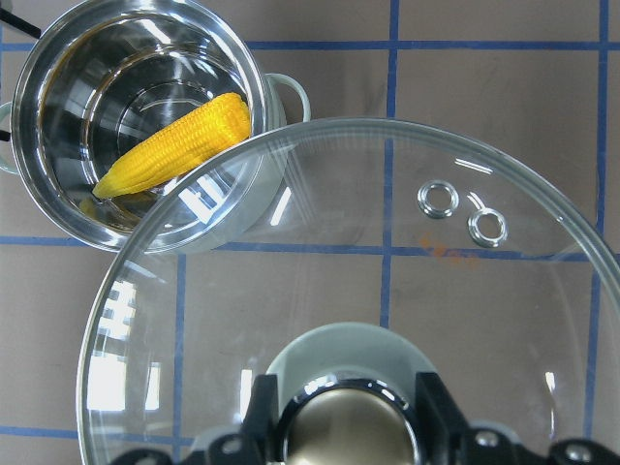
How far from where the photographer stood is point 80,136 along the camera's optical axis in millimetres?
461

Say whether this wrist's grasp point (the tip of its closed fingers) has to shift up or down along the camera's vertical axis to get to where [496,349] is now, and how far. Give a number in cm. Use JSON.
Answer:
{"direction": "down", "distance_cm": 7.1}

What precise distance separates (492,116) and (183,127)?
13.31 inches

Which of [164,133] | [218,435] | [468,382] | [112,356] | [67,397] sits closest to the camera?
[218,435]

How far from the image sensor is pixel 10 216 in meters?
0.55

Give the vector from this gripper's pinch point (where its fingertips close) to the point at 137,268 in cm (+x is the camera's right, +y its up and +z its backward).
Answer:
(-9.4, 4.2, -4.8)

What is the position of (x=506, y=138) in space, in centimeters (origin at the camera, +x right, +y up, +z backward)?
(21.5, 10.4, -50.7)

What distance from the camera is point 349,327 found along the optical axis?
159 millimetres

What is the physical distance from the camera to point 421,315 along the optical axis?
502 mm

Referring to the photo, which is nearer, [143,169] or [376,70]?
[143,169]

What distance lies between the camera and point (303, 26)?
20.52 inches

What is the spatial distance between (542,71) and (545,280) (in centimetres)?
23.5

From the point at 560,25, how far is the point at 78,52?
1.675 ft

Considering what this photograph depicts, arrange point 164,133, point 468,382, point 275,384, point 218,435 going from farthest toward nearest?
point 468,382 > point 164,133 > point 275,384 > point 218,435

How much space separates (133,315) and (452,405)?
15.0 centimetres

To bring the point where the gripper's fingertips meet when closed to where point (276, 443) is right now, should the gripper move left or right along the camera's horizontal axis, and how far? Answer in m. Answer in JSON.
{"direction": "left", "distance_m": 0.023}

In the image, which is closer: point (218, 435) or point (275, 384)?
point (218, 435)

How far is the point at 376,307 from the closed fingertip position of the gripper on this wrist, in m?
0.35

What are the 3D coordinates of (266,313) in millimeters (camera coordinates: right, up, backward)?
(-50, -85, -456)

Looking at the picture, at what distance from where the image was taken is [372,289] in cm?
50.9

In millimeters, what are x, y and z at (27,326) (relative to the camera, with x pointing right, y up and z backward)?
(-355, -120, -549)

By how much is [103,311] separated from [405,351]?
13.4 cm

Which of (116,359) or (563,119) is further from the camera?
(563,119)

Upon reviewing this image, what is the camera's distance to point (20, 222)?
0.55 metres

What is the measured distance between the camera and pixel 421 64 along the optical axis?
51.2cm

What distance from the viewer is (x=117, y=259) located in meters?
0.20

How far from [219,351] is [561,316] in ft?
1.18
